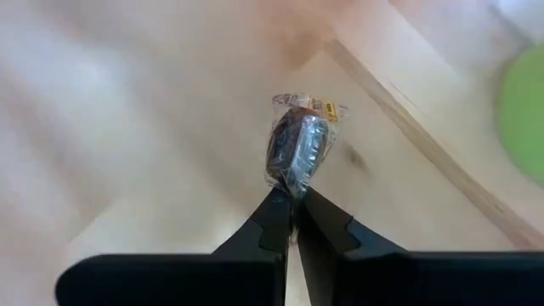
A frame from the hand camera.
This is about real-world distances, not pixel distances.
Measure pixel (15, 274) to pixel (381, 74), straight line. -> around 263 mm
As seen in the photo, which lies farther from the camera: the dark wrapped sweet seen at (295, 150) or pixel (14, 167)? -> pixel (14, 167)
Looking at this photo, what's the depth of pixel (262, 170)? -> around 177 mm
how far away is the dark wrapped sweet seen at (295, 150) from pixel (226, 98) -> around 92 mm
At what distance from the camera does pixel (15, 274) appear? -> around 169 mm
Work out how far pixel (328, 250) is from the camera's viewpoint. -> around 66 mm
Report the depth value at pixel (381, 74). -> around 184 mm
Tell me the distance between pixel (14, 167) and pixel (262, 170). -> around 156 mm
